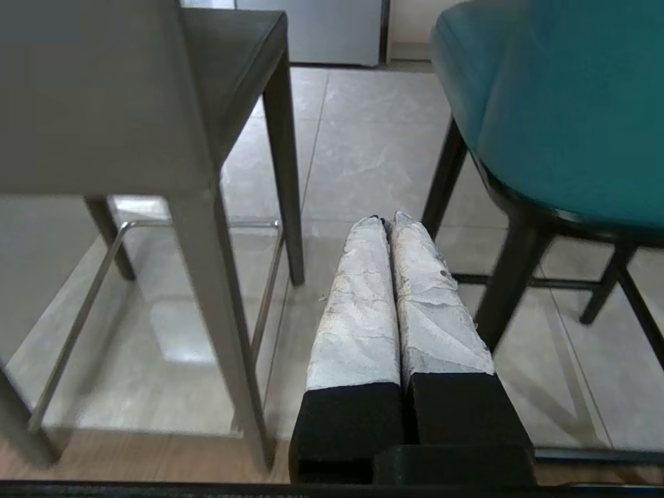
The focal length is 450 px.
Operator: camera to point 310,45 distance pls
I need it in centimeters.
Robot: approx. 195.1 centimetres
Operator: I need to know if point 492,54 is closer than 30 centimetres to the camera. True or false?
Robot: false
Operator: How far are point 147,51 and point 62,49 from each other (centimeters)?
Robot: approx. 5.2 centimetres
